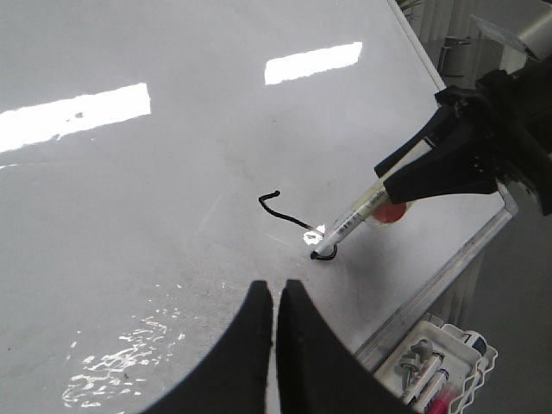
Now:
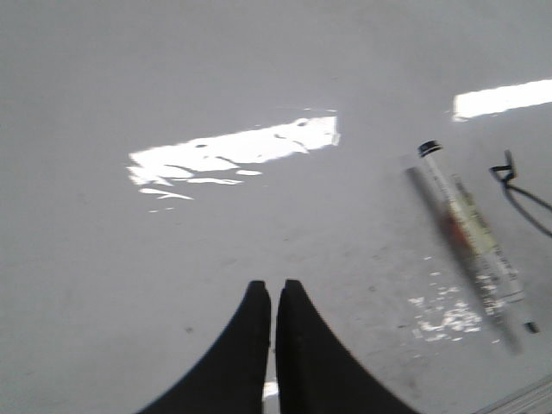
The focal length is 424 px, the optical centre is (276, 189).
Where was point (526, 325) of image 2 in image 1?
hidden
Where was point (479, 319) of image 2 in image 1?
hidden
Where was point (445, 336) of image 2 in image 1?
hidden
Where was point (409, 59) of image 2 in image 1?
[171, 85]
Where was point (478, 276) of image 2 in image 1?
hidden
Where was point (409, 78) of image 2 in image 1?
[172, 108]
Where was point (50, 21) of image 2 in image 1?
out of view
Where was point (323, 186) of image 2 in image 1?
[65, 260]
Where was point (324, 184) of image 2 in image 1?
[68, 256]
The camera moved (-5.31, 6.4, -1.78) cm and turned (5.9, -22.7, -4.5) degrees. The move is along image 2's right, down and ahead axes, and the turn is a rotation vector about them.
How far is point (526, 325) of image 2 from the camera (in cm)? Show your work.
Match in image 1: hidden, so can't triangulate
Estimated depth ≈ 28.6 cm
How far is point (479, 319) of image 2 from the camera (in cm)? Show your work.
Match in image 1: hidden, so can't triangulate
Estimated depth ≈ 27.9 cm
